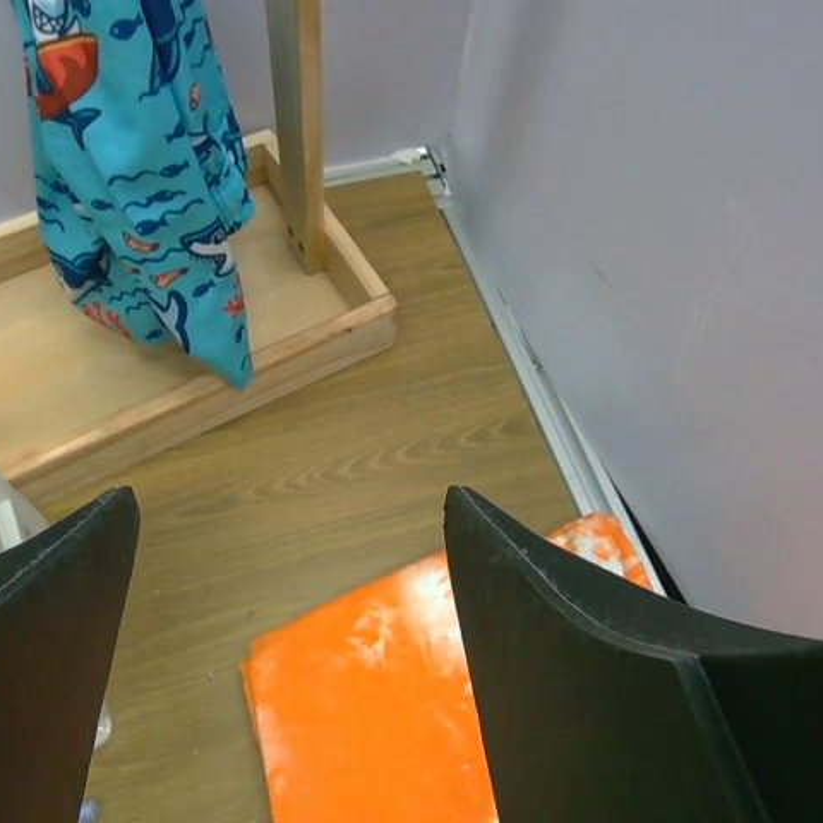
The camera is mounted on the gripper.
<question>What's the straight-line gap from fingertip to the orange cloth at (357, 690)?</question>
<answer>approximately 0.292 meters</answer>
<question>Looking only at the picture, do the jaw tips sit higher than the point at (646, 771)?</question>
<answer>yes</answer>
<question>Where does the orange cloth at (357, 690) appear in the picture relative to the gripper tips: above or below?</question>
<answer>below</answer>
